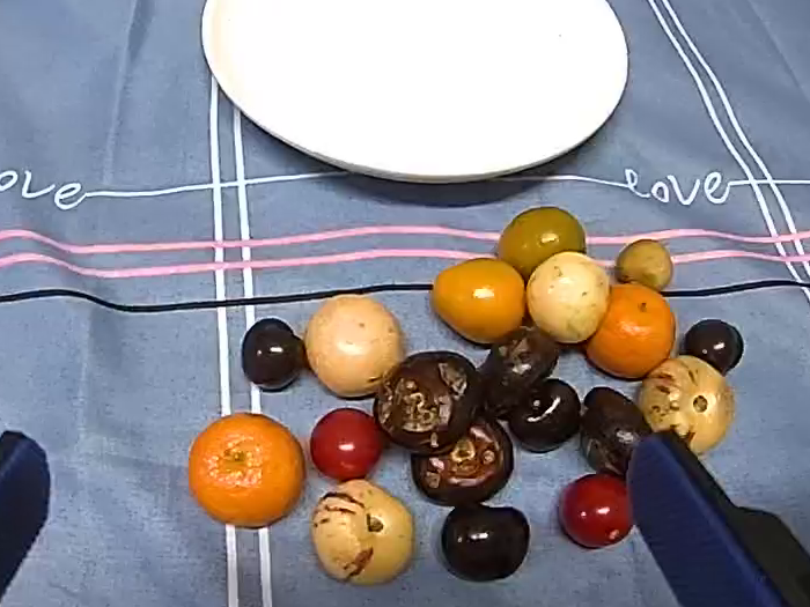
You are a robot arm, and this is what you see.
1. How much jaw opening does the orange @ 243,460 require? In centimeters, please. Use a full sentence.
The width across the orange @ 243,460 works out to 4.4 cm.
